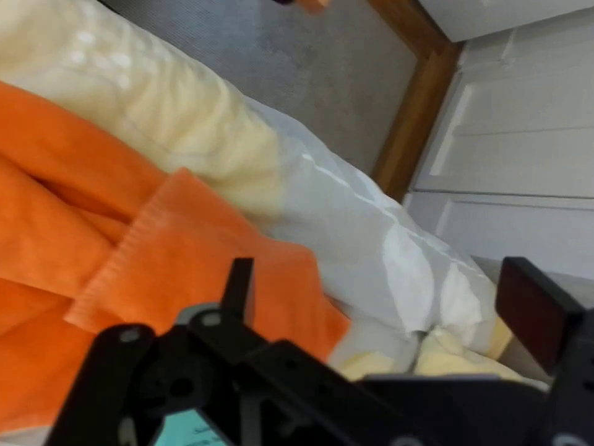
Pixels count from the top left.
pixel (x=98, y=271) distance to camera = 36.7cm
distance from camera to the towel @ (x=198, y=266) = 40.2cm
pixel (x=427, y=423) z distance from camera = 8.3cm
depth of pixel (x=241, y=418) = 9.8cm
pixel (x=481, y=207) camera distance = 140.9cm
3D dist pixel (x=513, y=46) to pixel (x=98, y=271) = 163.1cm
